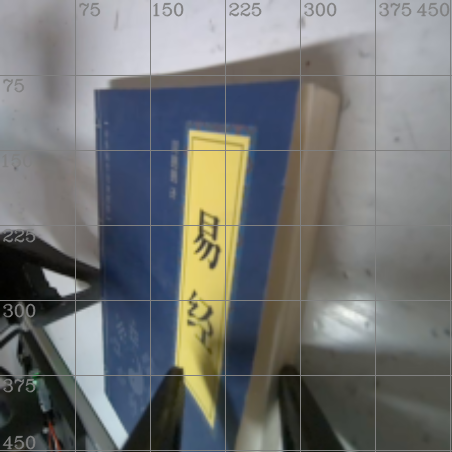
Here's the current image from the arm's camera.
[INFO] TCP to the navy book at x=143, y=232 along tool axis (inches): 2.1
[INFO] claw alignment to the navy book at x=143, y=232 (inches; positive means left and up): [+1.5, +0.9]
